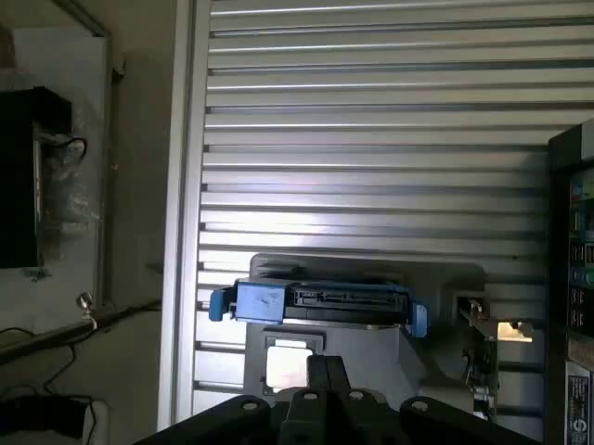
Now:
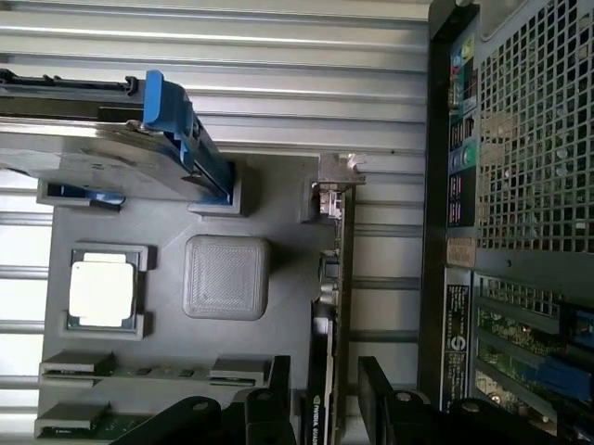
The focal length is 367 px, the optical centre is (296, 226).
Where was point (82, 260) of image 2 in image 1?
[274, 345]
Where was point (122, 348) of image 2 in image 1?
hidden
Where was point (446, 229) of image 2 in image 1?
[567, 328]
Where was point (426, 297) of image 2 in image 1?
[549, 383]
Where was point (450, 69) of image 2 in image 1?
[569, 196]
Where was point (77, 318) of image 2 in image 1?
[271, 388]
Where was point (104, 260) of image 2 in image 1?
[290, 346]
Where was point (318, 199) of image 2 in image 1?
[461, 308]
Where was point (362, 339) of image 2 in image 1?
hidden
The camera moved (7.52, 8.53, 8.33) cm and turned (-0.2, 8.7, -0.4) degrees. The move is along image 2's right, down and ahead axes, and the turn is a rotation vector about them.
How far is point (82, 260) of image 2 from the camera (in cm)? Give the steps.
Match in image 1: (274, 345)
Lens distortion: small
Corrected for the turn = (274, 345) rotated by (0.2, -8.7, 0.4) degrees = (216, 346)
Shift in x = 216 - 82 = 134 px
Pixels from centre = 216 - 296 = -80 px
Depth = (focal length * move right - pixels from centre * move ahead) / shift = (367 * 7.52 - (-80) * 8.33) / 134 = (2759.84 - (-666.4)) / 134 = 3426.24 / 134 = 25.6 cm
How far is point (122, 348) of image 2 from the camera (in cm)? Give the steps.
Match in image 1: hidden, so can't triangulate
Depth ≈ 25.9 cm
